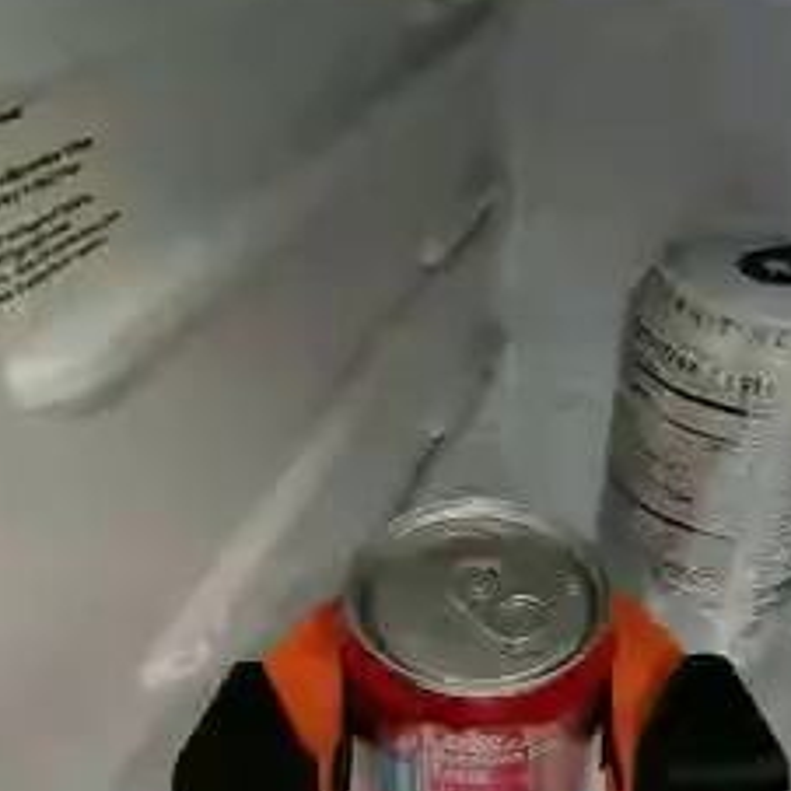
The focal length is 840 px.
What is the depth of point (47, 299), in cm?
14.9
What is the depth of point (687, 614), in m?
0.236
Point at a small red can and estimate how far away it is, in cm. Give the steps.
Position in the image: (470, 603)
Endpoints: (355, 719), (596, 719)
Span in pixels = 596 - 355 = 241 px
Real span ≈ 4.2 cm
Depth = focal length * real span / span in pixels = 840 * 4.2 / 241 = 14.6 cm
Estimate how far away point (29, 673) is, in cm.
16.5
